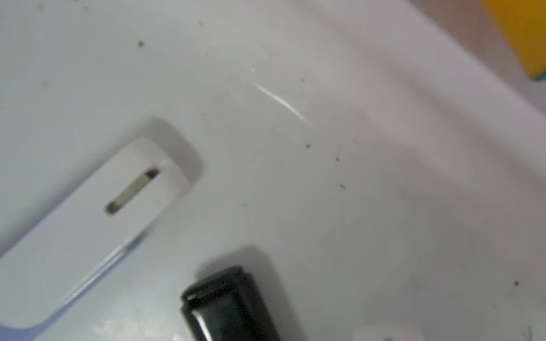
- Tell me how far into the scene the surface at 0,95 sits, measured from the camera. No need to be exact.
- 11 centimetres
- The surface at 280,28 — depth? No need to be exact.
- 10 centimetres
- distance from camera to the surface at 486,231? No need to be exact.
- 10 centimetres
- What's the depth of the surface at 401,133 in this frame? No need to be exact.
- 10 centimetres
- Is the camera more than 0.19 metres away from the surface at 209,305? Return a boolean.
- false
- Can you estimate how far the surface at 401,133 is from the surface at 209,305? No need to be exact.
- 6 centimetres
